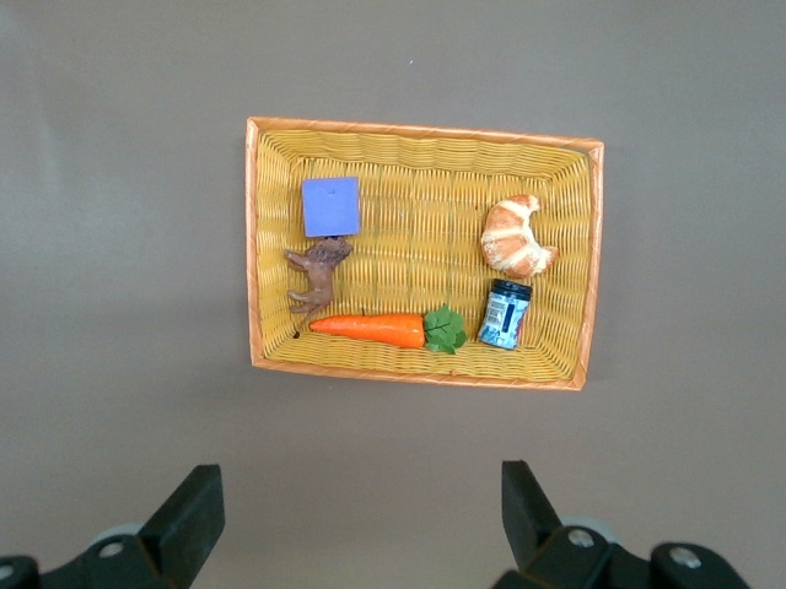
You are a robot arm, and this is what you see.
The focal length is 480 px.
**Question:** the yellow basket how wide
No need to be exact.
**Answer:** ~0.28 m.

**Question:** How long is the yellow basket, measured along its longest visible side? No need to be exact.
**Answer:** ~0.39 m.

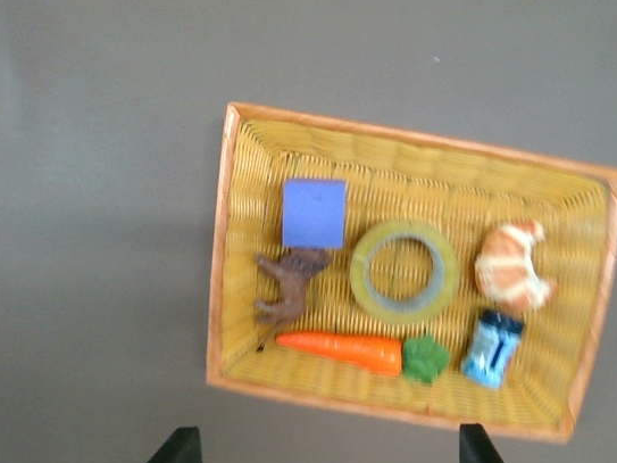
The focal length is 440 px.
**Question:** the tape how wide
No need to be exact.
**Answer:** ~0.11 m.

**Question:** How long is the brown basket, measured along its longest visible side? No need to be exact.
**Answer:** ~0.39 m.

